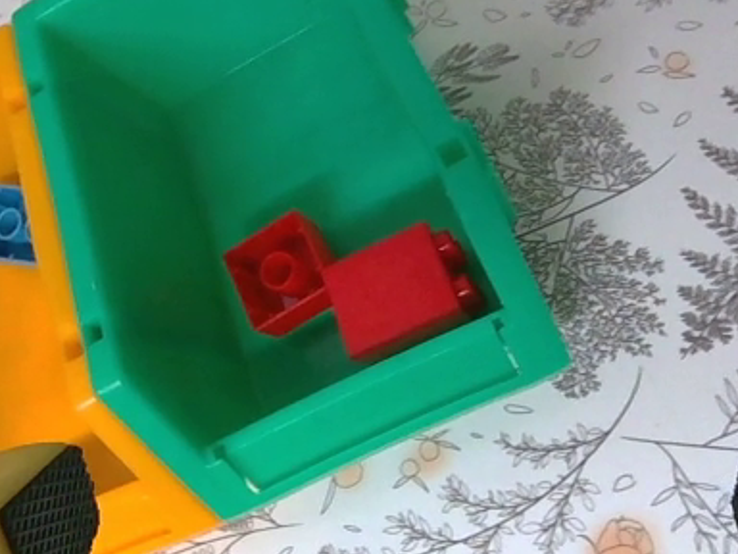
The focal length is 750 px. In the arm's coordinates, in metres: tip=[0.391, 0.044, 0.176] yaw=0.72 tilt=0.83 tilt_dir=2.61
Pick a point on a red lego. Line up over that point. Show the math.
Red lego: at (402, 293)
Where the gripper would land: (576, 457)
Error right in the image ≈ -0.045 m
Error up in the image ≈ 0.049 m
Image right, in the arm's axes = (cos(yaw), sin(yaw)) = (cos(0.72), sin(0.72)) = (0.752, 0.659)
Image up, in the arm's axes = (-sin(yaw), cos(yaw)) = (-0.659, 0.752)
Move = error right * image right + error up * image up = -0.045 * (0.752, 0.659) + 0.049 * (-0.659, 0.752) = (-0.066, 0.007) m
Target = tip + move = (0.391, 0.044) + (-0.066, 0.007) = (0.325, 0.051) m
Length of the move = sqrt((-0.066)^2 + 0.007^2) = 0.066 m
Lined up before the move (within 0.02 m)? 0.066 >= 0.02, so no
